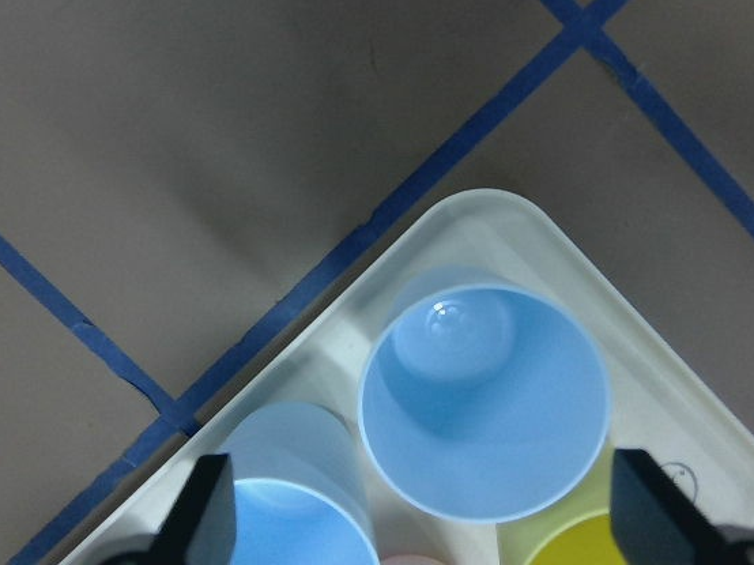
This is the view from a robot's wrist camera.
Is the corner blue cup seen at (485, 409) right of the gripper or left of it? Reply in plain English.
Pretty sure it's right.
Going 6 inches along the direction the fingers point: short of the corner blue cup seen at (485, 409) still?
No
